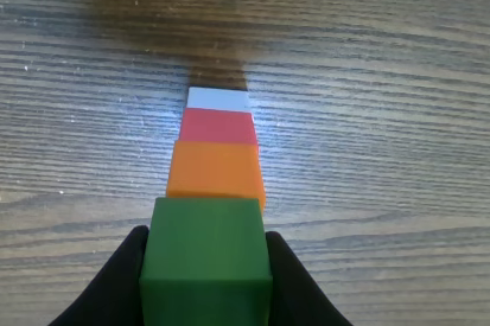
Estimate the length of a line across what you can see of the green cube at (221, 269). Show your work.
Real size ~ 2.5 cm
Edge pixels: (142, 269), (269, 269)
Apparent size = 269 - 142 = 127 px
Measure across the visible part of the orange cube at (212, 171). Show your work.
Real size ~ 2.5 cm
Edge pixels: (171, 166), (261, 177)
Apparent size = sqrt((261 - 171)**2 + (177 - 166)**2) = 91 px
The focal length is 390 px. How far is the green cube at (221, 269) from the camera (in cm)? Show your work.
Depth = focal length * real size / apparent size = 390 * 2.5 / 127 = 7.7 cm
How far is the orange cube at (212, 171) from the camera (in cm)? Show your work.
Depth = focal length * real size / apparent size = 390 * 2.5 / 91 = 10.7 cm
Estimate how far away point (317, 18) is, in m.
0.155
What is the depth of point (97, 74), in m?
0.166
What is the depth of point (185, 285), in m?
0.075
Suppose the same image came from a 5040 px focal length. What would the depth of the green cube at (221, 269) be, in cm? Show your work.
Depth = focal length * real size / apparent size = 5040 * 2.5 / 127 = 99.2 cm
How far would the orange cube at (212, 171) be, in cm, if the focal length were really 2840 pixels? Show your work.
Depth = focal length * real size / apparent size = 2840 * 2.5 / 91 = 78.0 cm
